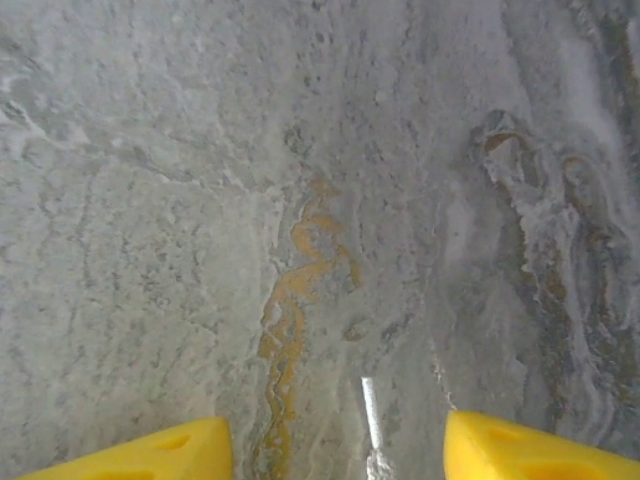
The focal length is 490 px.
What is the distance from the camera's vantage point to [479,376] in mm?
125

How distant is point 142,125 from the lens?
0.351 ft

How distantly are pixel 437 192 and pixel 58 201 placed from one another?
0.089 m

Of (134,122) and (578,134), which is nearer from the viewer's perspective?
(134,122)

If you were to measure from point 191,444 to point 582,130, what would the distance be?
138mm

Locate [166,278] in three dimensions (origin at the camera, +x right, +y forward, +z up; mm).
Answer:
(-33, 105, -8)

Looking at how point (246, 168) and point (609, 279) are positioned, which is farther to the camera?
point (609, 279)

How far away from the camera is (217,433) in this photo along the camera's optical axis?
8.4 centimetres

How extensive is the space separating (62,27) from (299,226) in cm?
6.6

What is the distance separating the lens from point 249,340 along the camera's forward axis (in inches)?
4.28

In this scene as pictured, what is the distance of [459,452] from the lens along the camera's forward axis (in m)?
0.083

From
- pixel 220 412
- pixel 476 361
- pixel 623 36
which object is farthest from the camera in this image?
pixel 623 36

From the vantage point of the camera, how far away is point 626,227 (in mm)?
146

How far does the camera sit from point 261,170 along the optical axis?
0.373 feet

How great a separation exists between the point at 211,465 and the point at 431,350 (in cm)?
6.3

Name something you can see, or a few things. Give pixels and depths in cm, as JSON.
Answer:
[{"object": "bare marble tabletop", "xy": [185, 142], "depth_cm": 10.9}]

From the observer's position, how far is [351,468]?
0.112 m

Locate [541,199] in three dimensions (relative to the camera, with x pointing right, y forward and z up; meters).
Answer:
(0.064, 0.137, 0.012)
